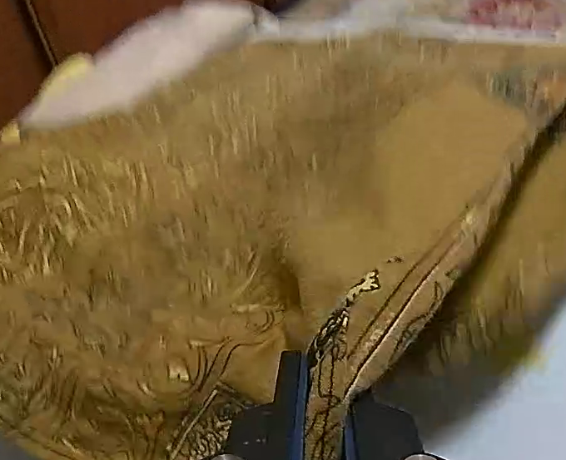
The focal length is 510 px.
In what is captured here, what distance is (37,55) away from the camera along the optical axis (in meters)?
1.021

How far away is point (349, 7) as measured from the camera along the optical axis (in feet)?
4.653

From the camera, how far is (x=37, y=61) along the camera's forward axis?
102.7 centimetres

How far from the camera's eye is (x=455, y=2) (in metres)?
1.297

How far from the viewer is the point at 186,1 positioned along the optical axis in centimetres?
131.0
